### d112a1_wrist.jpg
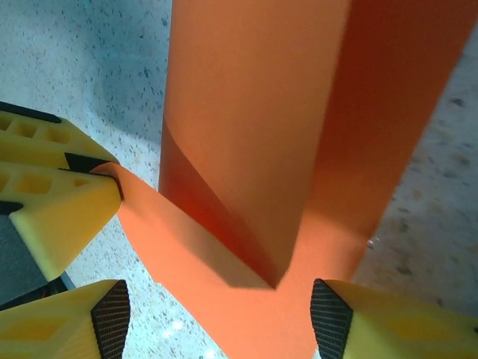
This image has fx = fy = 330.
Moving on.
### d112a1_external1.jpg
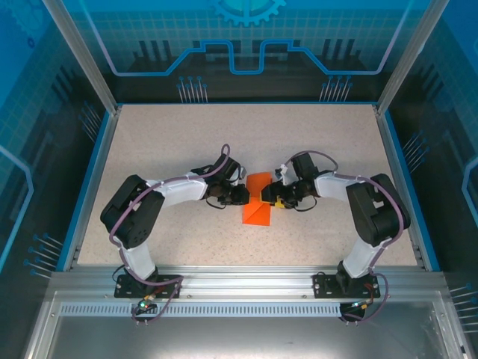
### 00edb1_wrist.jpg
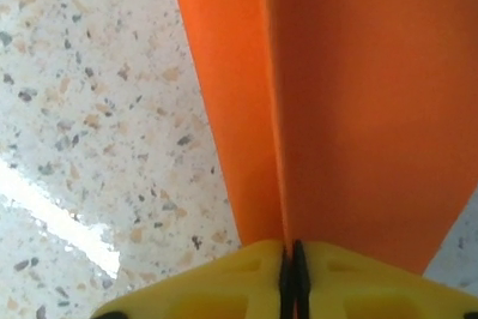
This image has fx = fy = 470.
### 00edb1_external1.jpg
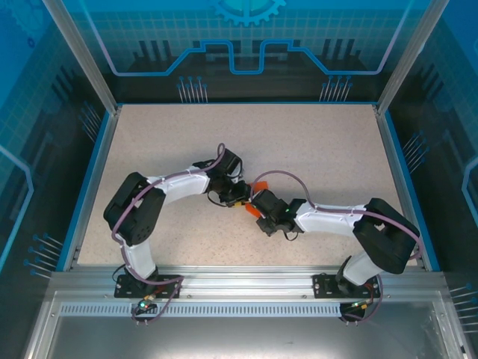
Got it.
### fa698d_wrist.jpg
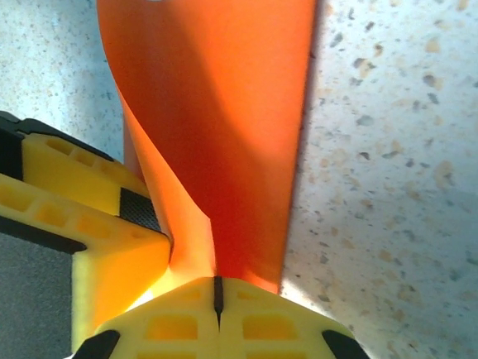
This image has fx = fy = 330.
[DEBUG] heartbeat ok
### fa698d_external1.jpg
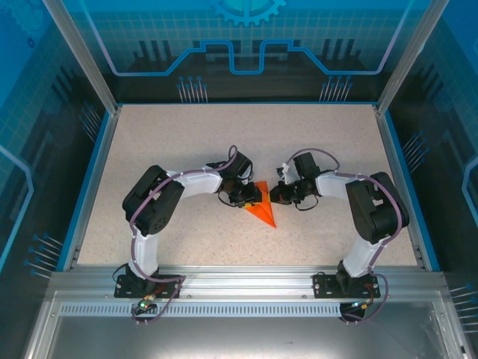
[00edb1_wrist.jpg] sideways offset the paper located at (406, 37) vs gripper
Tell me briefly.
Around 0.025 meters right.
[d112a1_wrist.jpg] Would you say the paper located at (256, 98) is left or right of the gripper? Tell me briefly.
Right, judging by the image.
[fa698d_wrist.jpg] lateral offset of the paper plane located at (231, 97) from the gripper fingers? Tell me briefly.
Roughly 0.003 meters right.
